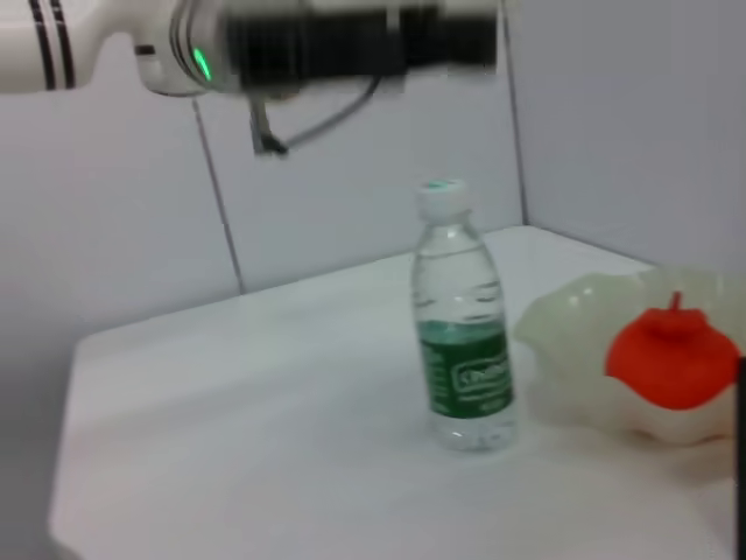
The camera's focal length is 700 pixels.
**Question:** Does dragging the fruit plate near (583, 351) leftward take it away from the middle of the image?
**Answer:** No

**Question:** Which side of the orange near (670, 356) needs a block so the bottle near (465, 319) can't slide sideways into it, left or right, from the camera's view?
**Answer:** Left

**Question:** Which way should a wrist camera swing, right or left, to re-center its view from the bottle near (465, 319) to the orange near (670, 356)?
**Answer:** Right

